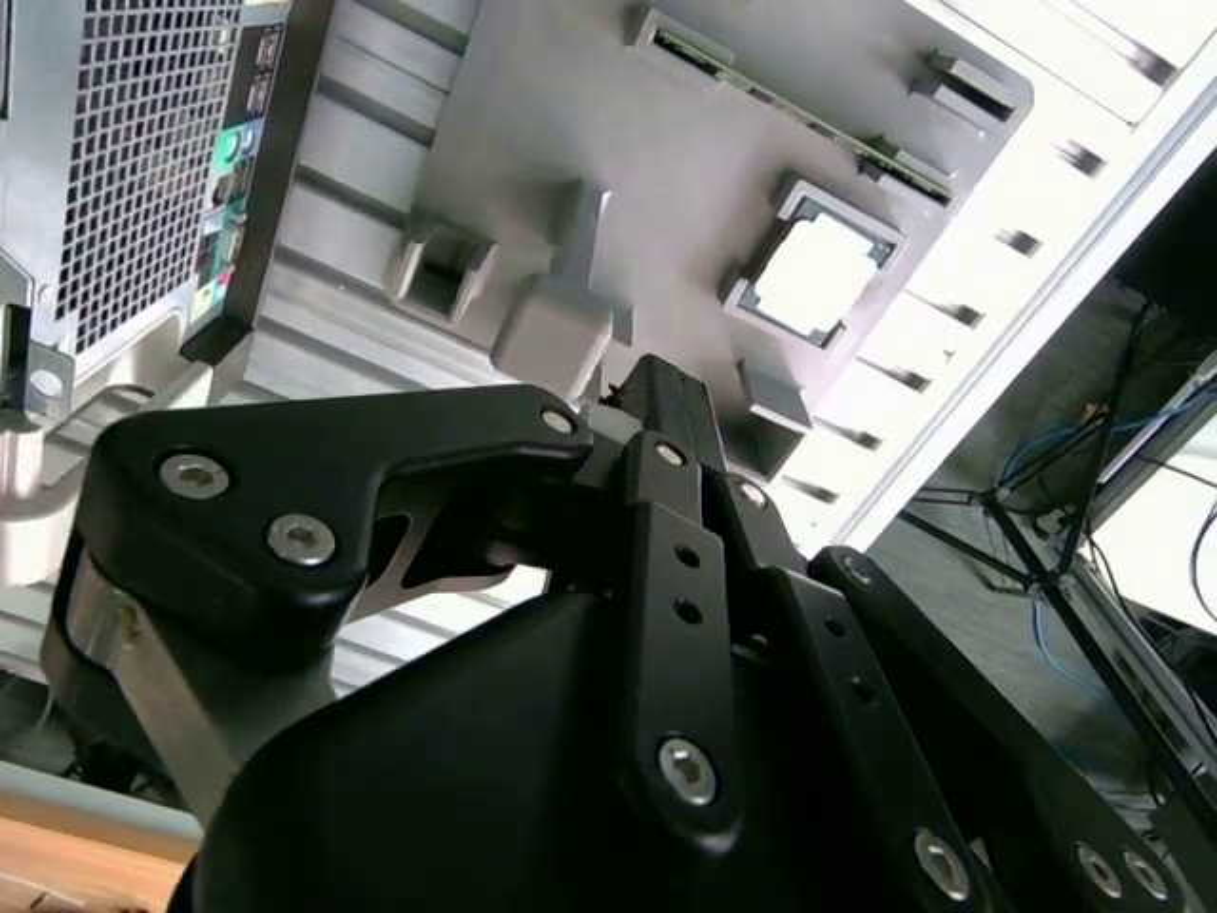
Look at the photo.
> What gripper opening do I need for the bright white square at (818,274)?
A. 0.044 metres B. 0.012 metres C. 0.006 metres D. 0.023 metres
A
> What's the camera's distance to the bright white square at (818,274)?
A. 0.331 metres B. 0.482 metres
A
